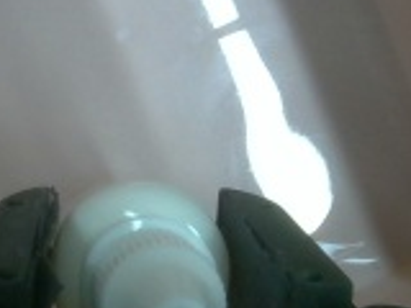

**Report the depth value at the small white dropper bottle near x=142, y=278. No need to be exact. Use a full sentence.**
The small white dropper bottle near x=142, y=278 is at a depth of 8 centimeters.

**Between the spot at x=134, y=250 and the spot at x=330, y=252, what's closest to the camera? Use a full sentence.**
Of the spot at x=134, y=250 and the spot at x=330, y=252, the shallower in depth is the spot at x=134, y=250.

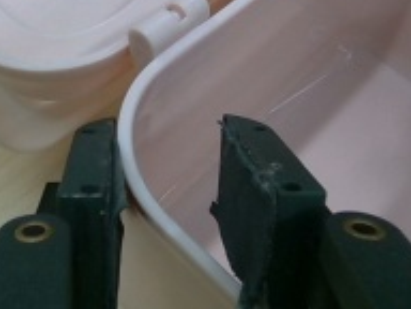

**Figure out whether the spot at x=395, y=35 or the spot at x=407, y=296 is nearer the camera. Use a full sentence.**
Of the spot at x=407, y=296 and the spot at x=395, y=35, the one in front from the camera's view is the spot at x=407, y=296.

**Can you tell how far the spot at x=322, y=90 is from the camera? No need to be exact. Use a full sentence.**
From the viewpoint of this photo, the spot at x=322, y=90 is 27 centimeters away.

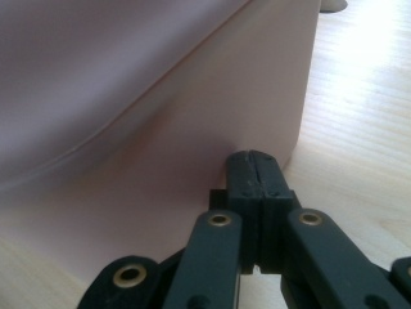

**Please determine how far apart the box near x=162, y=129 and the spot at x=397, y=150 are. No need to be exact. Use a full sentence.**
Between the box near x=162, y=129 and the spot at x=397, y=150, the distance is 18 centimeters.

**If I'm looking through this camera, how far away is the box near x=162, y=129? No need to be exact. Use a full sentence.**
Relative to the camera, the box near x=162, y=129 sits at a depth of 7 centimeters.

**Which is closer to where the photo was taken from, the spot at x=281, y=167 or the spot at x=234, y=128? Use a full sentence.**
In this photo, of the spot at x=281, y=167 and the spot at x=234, y=128, the one closer to the camera is the spot at x=234, y=128.

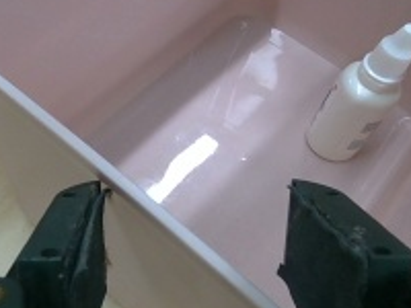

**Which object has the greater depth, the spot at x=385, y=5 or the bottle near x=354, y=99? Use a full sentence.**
Given the spot at x=385, y=5 and the bottle near x=354, y=99, the farther one from the lens is the spot at x=385, y=5.

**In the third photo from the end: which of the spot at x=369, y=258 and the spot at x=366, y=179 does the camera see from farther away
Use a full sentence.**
Of the two, the spot at x=369, y=258 and the spot at x=366, y=179, the farther is the spot at x=366, y=179.

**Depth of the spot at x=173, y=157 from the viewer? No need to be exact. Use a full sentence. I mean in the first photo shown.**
Along the camera's viewing axis, the spot at x=173, y=157 is 17 centimeters out.

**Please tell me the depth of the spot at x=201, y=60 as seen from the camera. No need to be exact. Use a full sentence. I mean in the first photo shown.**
Looking through the camera, the spot at x=201, y=60 is about 18 centimeters away.

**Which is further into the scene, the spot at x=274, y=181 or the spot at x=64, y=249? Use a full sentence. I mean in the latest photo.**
Out of the spot at x=274, y=181 and the spot at x=64, y=249, the one further from the camera is the spot at x=274, y=181.

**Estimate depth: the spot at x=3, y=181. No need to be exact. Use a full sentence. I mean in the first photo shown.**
Measured from the camera, the spot at x=3, y=181 is 16 centimeters away.

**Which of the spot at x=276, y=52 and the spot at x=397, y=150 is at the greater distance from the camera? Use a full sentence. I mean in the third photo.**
Of the spot at x=276, y=52 and the spot at x=397, y=150, the more distant from the viewpoint is the spot at x=397, y=150.

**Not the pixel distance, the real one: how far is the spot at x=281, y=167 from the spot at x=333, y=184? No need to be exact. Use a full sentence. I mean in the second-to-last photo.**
The 3D distance between the spot at x=281, y=167 and the spot at x=333, y=184 comes to 3 centimeters.

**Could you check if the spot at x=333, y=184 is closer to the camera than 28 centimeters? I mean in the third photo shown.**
yes

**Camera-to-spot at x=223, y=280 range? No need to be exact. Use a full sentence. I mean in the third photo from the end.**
The spot at x=223, y=280 has a depth from the camera of 8 centimeters.

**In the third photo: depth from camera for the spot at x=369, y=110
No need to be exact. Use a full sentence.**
The distance from the camera to the spot at x=369, y=110 is 21 centimeters.

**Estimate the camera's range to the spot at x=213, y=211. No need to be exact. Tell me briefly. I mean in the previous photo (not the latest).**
The spot at x=213, y=211 is at a depth of 8 centimeters.

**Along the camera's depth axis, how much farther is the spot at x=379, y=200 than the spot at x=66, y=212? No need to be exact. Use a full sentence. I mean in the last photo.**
The distance from the camera to the spot at x=379, y=200 exceeds that to the spot at x=66, y=212 by 18 centimeters.

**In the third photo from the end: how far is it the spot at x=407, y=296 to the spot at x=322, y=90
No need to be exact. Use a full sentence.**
From the spot at x=407, y=296 to the spot at x=322, y=90 it is 22 centimeters.

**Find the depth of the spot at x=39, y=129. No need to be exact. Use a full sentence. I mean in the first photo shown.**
The distance between the camera and the spot at x=39, y=129 comes out to 17 centimeters.

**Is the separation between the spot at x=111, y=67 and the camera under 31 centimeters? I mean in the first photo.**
yes

